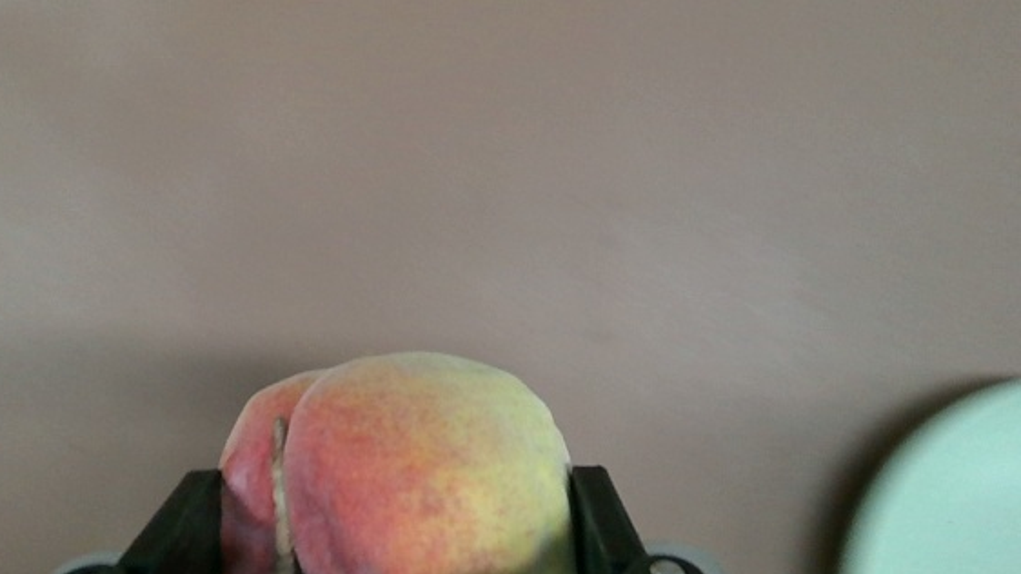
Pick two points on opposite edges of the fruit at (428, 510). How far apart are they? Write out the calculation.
Physical size ≈ 6.8 cm
Endpoints: (224, 510), (567, 510)
Size in pixels = 567 − 224 = 343 px
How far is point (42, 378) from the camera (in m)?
0.355
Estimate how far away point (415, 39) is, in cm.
37.5
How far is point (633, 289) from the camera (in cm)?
35.2
